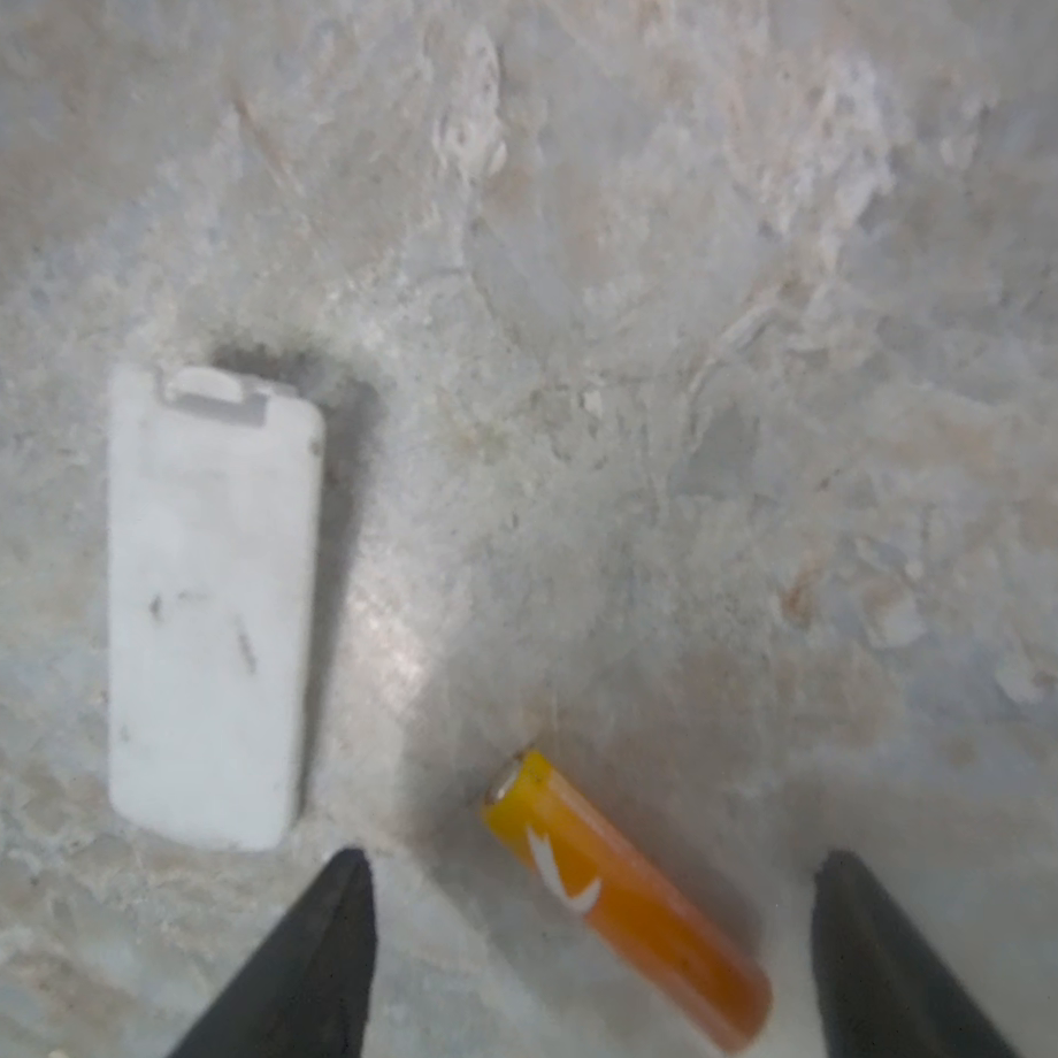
[request] How much length does the loose orange battery have? Answer in a sentence.
[reply] Along its longest axis, the loose orange battery measures 1.7 inches.
[request] How much distance separates the camera from the white battery cover? Answer in a sentence.
[reply] The white battery cover lies at roughly 3.7 inches from the camera.
[request] Along the viewing direction, how far away is the loose orange battery? Answer in a sentence.
[reply] The range from the camera to the loose orange battery is 3.7 inches.
